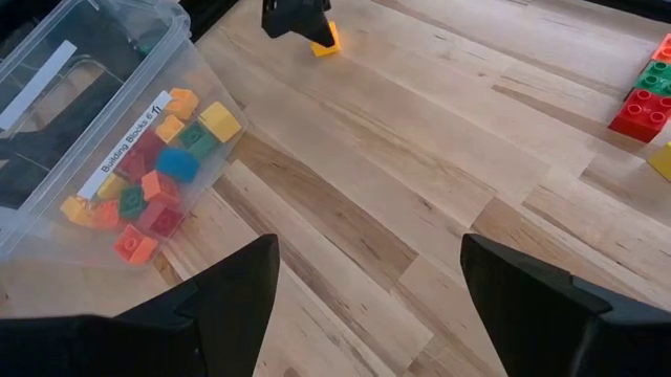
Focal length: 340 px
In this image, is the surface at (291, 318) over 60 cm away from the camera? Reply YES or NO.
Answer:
NO
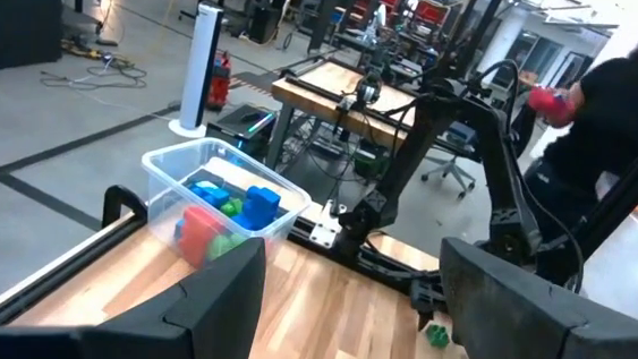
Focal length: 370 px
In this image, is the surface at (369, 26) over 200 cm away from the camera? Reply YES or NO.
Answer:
YES
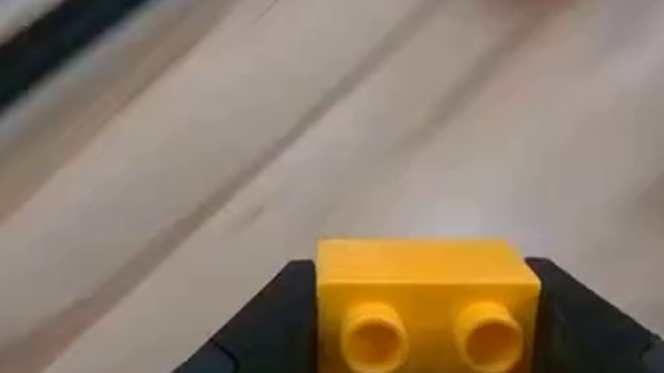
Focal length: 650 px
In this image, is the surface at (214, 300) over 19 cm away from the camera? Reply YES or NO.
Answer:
YES
